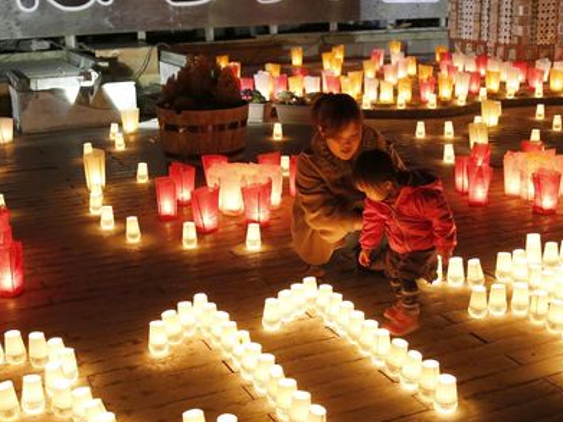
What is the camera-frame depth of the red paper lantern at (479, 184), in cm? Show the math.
Edge pixels: (482, 163), (476, 206)
Actual size across the view ≈ 29.5 cm
Apparent size = sqrt((482 - 476)^2 + (206 - 163)^2) = 43 px
Focal length ≈ 820 px
Distance = focal length * actual size / apparent size = 820 * 29.5 / 43 = 562.6 cm
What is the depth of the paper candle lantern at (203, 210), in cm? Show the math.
Edge pixels: (204, 186), (206, 233)
Actual size across the view ≈ 30.2 cm
Apparent size = sqrt((206 - 204)^2 + (233 - 186)^2) = 47 px
Distance = focal length * actual size / apparent size = 820 * 30.2 / 47 = 526.9 cm
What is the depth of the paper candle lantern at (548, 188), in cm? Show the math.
Edge pixels: (547, 169), (544, 214)
Actual size across the view ≈ 29.6 cm
Apparent size = sqrt((547 - 544)^2 + (214 - 169)^2) = 45 px
Distance = focal length * actual size / apparent size = 820 * 29.6 / 45 = 539.4 cm
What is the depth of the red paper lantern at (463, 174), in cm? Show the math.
Edge pixels: (463, 154), (459, 193)
Actual size across the view ≈ 28.4 cm
Apparent size = sqrt((463 - 459)^2 + (193 - 154)^2) = 39 px
Distance = focal length * actual size / apparent size = 820 * 28.4 / 39 = 597.1 cm
